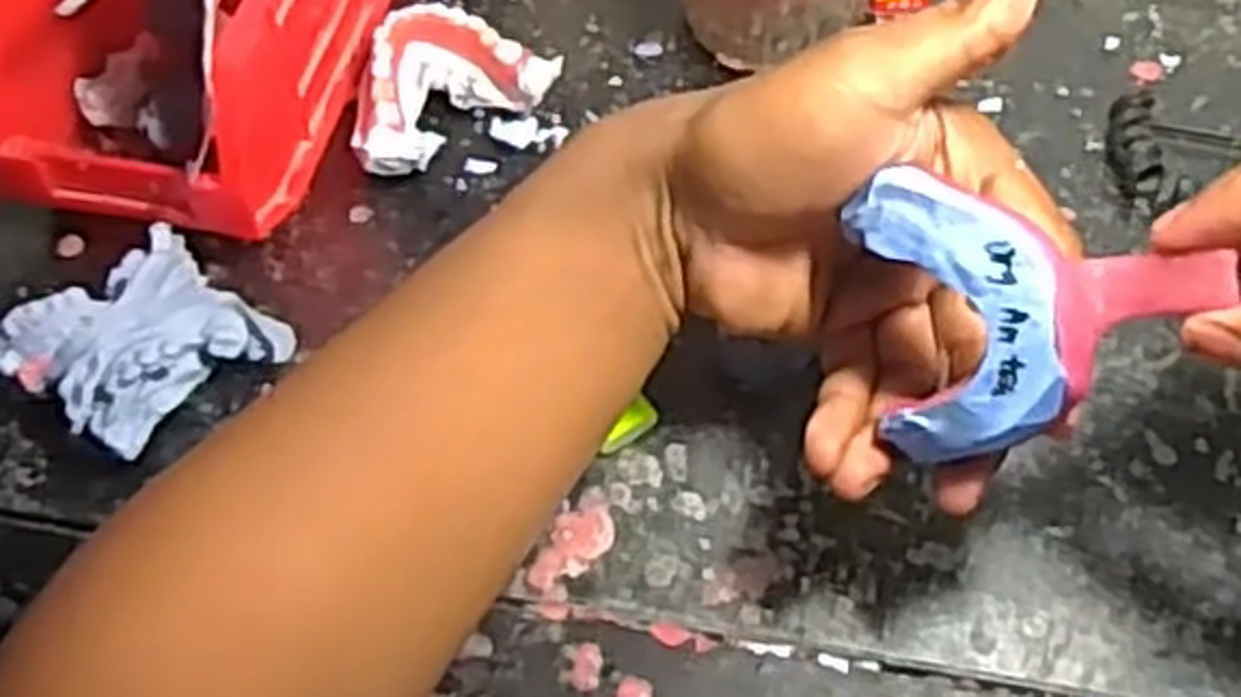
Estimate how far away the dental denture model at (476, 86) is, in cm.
53.9
